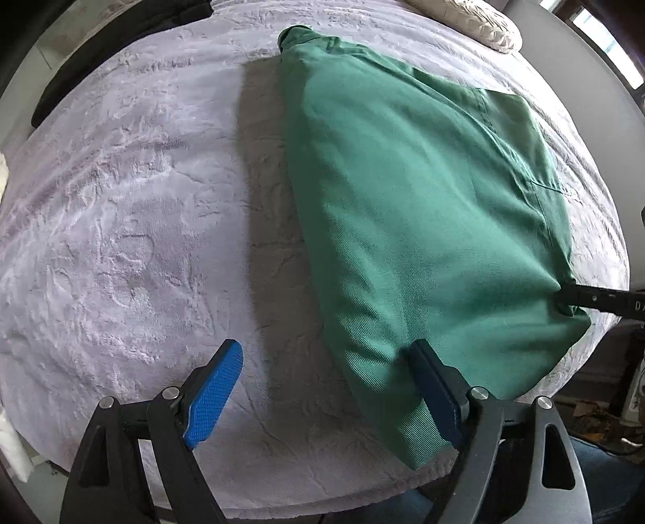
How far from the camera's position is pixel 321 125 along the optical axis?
0.460 ft

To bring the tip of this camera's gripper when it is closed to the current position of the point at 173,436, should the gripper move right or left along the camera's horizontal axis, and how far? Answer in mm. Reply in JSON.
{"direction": "left", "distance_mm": 43}

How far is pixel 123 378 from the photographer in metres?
0.128

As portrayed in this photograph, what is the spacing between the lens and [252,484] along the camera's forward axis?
0.130 meters

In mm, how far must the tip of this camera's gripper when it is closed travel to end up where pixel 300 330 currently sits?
31

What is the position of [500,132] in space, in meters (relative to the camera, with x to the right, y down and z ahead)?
(0.184, -0.147, 0.176)

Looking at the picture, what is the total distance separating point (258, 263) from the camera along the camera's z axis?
0.540ft

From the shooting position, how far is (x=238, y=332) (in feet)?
0.500

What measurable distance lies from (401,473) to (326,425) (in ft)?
0.277

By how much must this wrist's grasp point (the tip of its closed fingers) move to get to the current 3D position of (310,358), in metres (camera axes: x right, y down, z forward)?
(-0.007, 0.019, 0.025)

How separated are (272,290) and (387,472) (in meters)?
0.168

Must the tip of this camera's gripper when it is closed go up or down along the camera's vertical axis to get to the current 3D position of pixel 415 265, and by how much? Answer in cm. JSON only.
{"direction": "up", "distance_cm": 4.0}

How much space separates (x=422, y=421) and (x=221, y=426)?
126 mm

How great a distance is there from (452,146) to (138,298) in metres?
0.263

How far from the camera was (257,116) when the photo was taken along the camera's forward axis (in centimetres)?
19.6

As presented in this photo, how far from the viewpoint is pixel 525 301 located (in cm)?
13.7

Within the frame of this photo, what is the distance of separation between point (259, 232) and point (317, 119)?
0.088m

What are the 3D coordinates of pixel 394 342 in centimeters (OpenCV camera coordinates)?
(3.7, 3.5, 12.1)

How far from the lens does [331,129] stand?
13.9 centimetres

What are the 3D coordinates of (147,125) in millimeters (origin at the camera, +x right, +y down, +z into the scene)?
(-181, -155, 176)

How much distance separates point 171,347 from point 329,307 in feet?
0.365

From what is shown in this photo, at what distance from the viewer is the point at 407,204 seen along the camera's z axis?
0.133m
